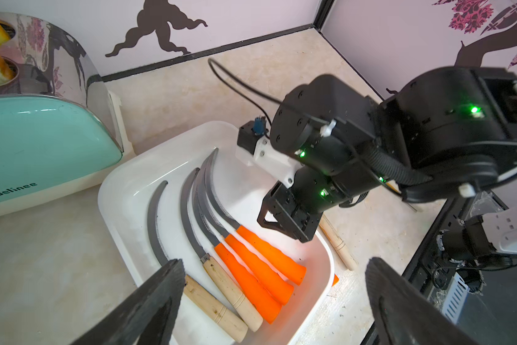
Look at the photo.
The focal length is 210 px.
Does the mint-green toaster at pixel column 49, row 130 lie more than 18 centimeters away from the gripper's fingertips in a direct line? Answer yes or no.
Yes.
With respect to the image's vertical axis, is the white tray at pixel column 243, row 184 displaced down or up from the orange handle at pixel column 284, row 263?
Up.
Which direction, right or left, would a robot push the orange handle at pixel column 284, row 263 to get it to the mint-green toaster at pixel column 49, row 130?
Left.
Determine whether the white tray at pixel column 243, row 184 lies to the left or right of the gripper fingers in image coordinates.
Left.
